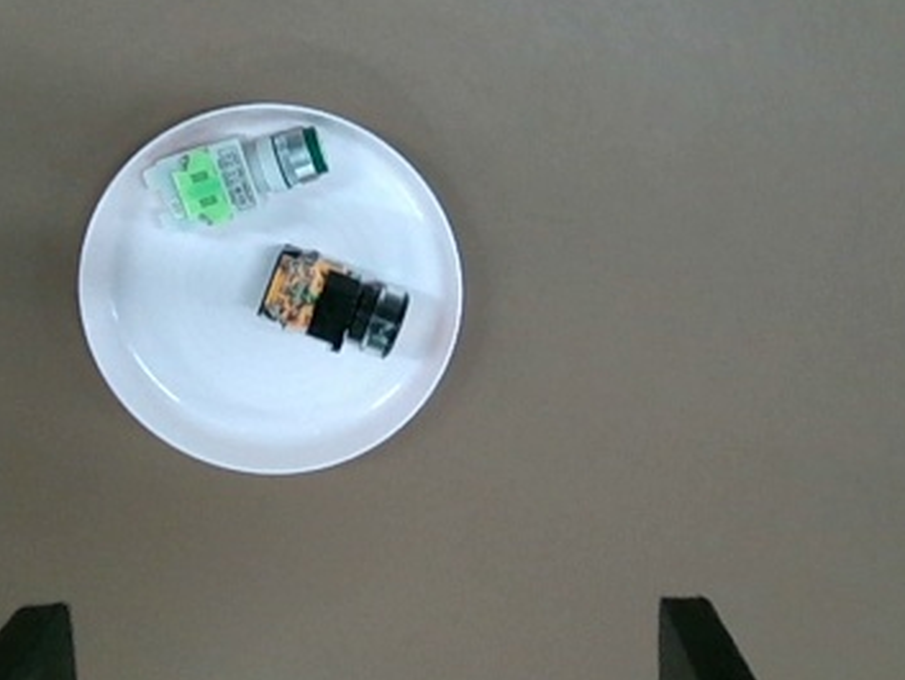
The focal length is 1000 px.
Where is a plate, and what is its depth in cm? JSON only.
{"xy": [252, 396], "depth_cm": 50.7}
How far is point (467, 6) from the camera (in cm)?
47.2
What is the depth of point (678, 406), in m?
0.521
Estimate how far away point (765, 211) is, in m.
0.500
